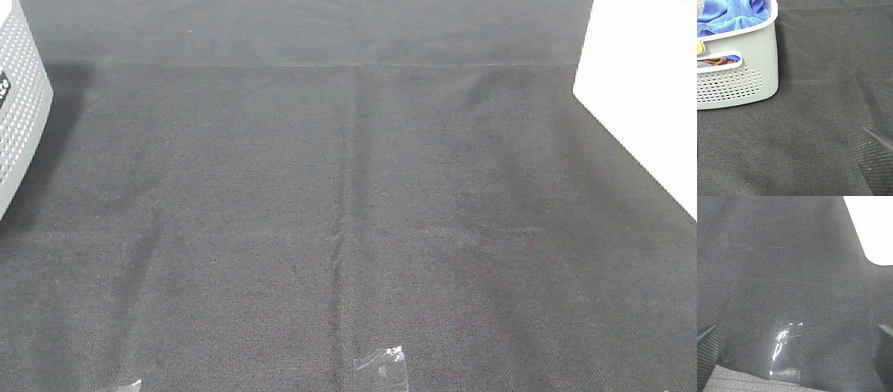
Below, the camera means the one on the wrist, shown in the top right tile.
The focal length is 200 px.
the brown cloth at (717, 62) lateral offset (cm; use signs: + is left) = 13
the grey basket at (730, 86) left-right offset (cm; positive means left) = 9
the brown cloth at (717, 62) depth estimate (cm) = 47
